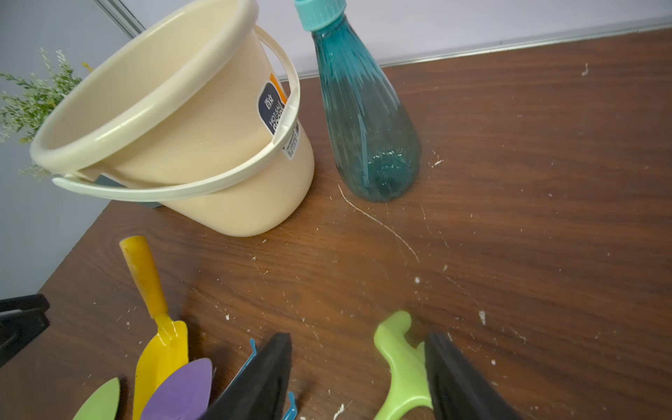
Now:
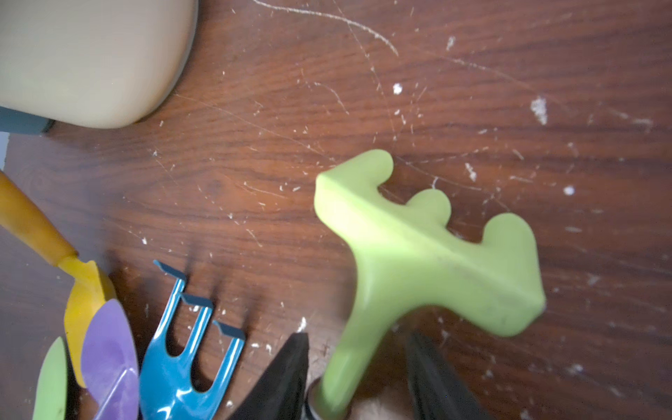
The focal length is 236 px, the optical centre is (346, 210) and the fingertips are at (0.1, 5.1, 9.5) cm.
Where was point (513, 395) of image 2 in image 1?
out of view
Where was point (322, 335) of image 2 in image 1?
[354, 419]
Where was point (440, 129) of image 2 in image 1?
[436, 309]
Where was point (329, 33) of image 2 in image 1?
[385, 235]
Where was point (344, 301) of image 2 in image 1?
[372, 398]
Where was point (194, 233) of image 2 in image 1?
[271, 323]
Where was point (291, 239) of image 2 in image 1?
[343, 347]
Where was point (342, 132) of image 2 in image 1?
[385, 292]
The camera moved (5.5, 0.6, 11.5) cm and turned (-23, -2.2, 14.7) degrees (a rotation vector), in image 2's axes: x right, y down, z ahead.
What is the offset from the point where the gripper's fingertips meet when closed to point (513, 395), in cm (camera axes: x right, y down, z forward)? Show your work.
Same point in image 1: out of view, so can't triangulate
Depth by eye ≈ 8.5 cm
Right of the camera ≈ 6.0 cm
Down from the camera ≈ 6.2 cm
From the fingertips = (right, down, depth) − fingertips = (6.0, 6.2, 8.5) − (0.1, 5.1, 9.5) = (5.9, 1.1, -1.0) cm
Between the fingers? no
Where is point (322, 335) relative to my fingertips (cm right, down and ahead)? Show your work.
Same point in image 1: (354, 419)
Lens distortion: small, but non-square pixels can throw off triangulation
Depth by eye ≈ 11.6 cm
Right of the camera ≈ -1.2 cm
Down from the camera ≈ 5.7 cm
From the fingertips = (right, down, depth) − fingertips = (-1.2, 5.7, 11.6) − (0.1, 5.1, 9.5) = (-1.3, 0.6, 2.1) cm
Between the fingers? no
